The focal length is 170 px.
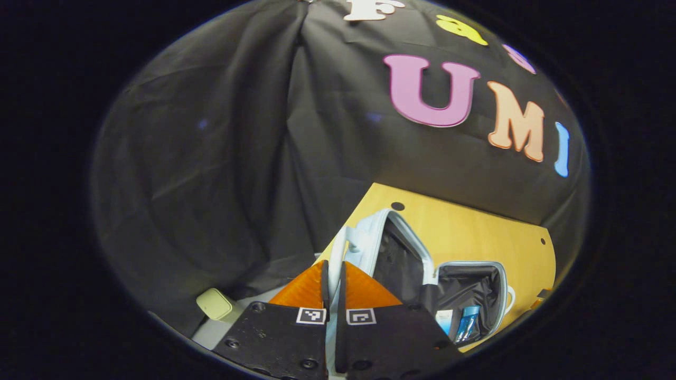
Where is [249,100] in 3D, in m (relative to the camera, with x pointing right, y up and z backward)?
(-0.310, 0.370, -0.446)

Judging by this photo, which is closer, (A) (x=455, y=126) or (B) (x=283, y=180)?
(A) (x=455, y=126)

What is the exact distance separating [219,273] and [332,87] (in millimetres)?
999

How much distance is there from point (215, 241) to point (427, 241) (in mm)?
743

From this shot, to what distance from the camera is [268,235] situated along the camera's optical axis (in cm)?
73.8

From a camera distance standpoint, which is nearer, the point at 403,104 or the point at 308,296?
the point at 308,296

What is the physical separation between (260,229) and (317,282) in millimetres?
686

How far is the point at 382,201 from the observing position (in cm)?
61.6

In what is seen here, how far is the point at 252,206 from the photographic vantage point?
24.52 inches

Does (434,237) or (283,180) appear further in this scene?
(283,180)

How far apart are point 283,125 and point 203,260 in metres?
0.703

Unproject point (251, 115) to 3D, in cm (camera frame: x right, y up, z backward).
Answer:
(-30.6, 31.3, -48.3)

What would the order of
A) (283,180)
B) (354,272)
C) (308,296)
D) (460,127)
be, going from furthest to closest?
1. (283,180)
2. (460,127)
3. (354,272)
4. (308,296)

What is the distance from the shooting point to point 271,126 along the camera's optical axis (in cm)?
57.1

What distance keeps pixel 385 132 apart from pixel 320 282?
0.597m

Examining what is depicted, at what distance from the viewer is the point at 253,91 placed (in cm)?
43.8

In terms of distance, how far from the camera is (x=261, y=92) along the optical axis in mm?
463

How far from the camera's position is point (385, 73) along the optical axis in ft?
1.391

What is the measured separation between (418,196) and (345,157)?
0.357 metres

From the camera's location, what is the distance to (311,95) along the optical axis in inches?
22.63

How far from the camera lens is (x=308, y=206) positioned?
86.6 centimetres

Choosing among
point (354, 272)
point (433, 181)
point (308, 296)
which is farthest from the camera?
point (433, 181)

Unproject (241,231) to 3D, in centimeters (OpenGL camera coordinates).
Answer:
(-39.5, -17.8, -59.6)
